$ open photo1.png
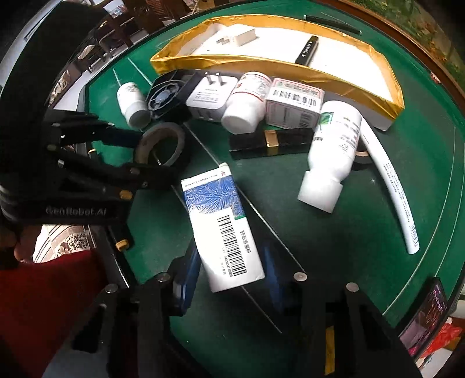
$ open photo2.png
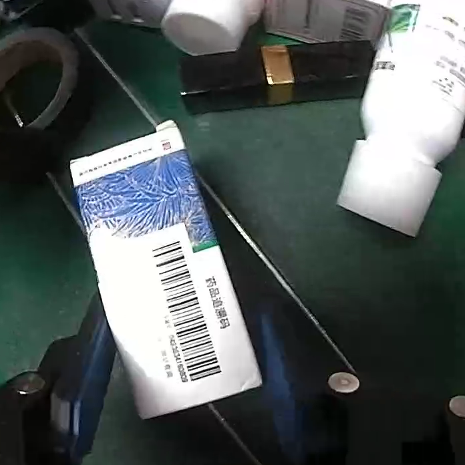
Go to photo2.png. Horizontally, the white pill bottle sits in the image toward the right.
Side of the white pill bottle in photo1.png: right.
